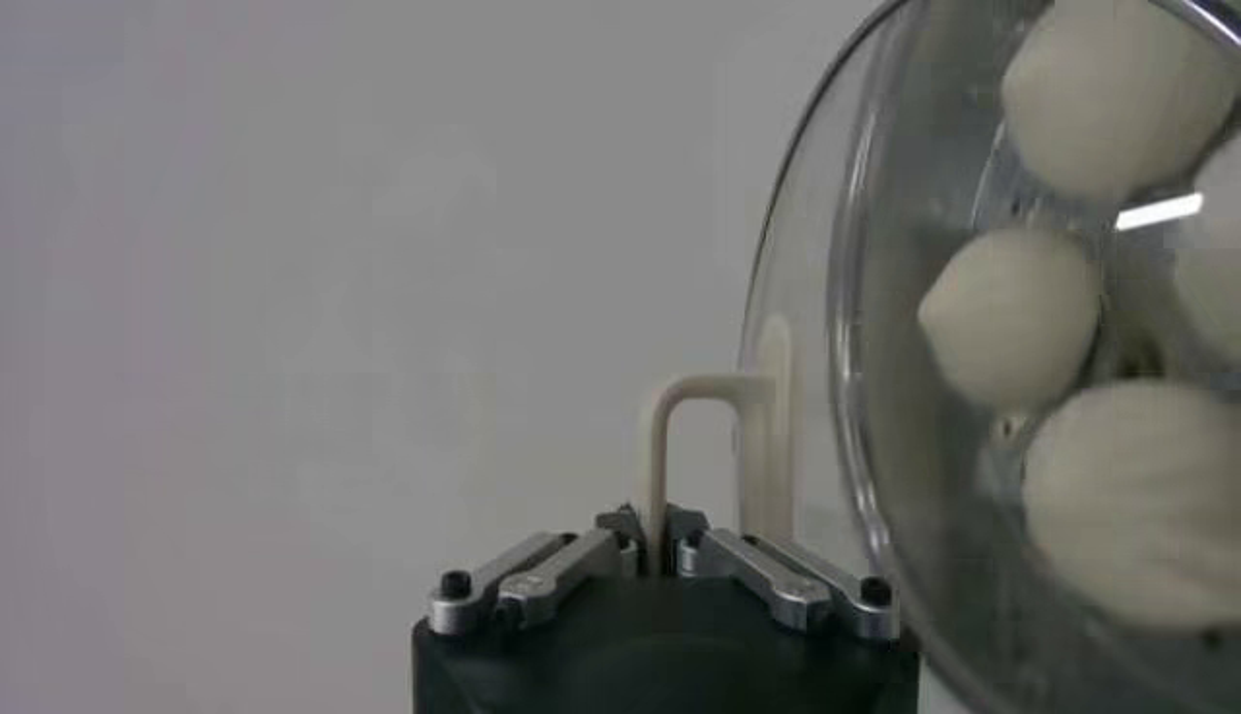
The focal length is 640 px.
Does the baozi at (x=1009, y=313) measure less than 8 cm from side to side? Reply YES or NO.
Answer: YES
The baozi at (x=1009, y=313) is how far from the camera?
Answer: 9.6 in
